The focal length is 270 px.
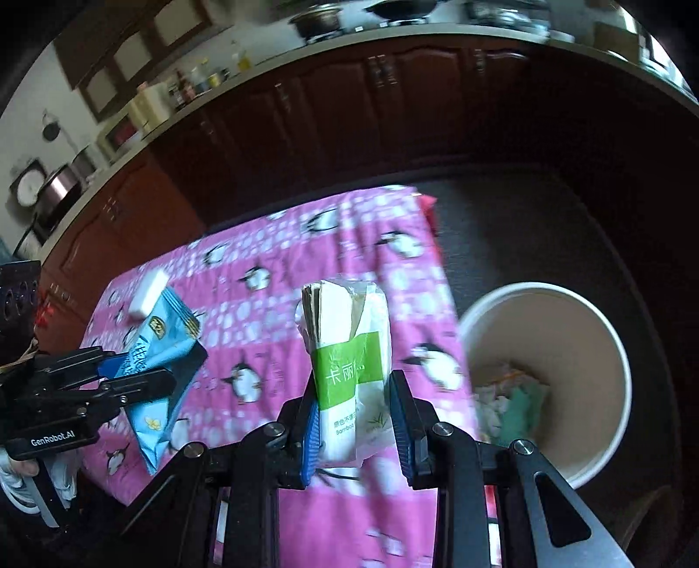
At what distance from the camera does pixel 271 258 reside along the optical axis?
0.344m

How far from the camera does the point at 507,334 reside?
0.376m

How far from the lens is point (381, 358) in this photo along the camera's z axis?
0.380 ft

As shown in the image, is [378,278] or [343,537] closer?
[343,537]

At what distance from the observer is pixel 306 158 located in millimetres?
1131

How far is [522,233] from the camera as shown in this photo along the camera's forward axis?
894 mm

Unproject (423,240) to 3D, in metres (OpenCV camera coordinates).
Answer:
(0.080, -0.079, 0.288)

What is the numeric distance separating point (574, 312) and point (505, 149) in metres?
1.170

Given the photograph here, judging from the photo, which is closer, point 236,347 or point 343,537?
point 343,537

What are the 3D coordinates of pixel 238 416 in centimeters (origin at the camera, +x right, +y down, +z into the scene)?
(-10.9, 10.1, 22.9)

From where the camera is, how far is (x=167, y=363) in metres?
0.138

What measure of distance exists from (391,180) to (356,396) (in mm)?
1331

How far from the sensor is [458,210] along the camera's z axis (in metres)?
1.053

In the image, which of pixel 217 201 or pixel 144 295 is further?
pixel 217 201

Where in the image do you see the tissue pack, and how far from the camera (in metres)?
(350, 376), 0.108 metres

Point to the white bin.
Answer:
[612, 350]

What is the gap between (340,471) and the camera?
165 mm

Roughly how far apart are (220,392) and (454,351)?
0.761ft

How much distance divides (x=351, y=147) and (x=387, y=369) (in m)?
1.241
